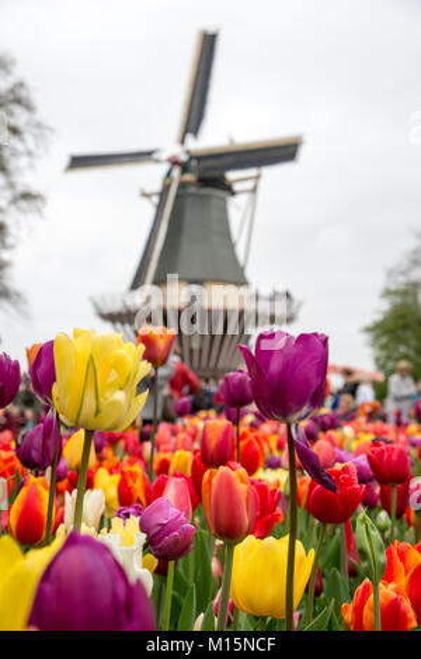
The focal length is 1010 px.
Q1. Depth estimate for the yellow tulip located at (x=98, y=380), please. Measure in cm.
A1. 94.8 cm

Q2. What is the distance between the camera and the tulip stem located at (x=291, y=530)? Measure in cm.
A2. 92.9 cm

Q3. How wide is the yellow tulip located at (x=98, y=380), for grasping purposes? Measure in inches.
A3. 3.7 in

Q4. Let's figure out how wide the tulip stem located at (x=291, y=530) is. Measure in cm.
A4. 0.6 cm

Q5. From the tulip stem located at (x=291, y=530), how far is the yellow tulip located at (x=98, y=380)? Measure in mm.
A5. 226 mm

